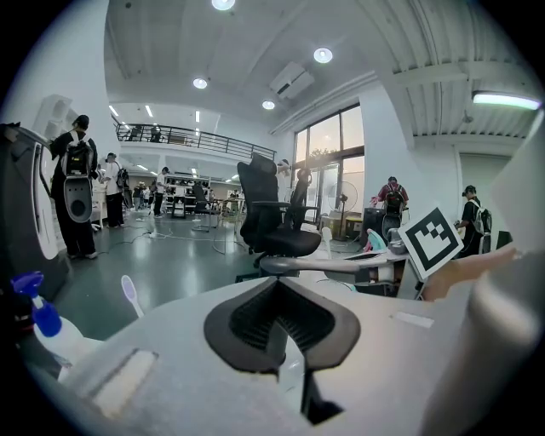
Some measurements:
1. Say the depth of the point at x=335, y=105. Give it in cm. No need to be exact.
339 cm
2. What distance is the point at x=255, y=175 from the camera at in cm? No need to be exact.
106 cm
3. Depth estimate for the point at x=321, y=98, please. Give it in cm. No need to be exact.
341 cm
4. Pick the nearer of the point at x=280, y=252 and the point at x=201, y=161.
The point at x=280, y=252
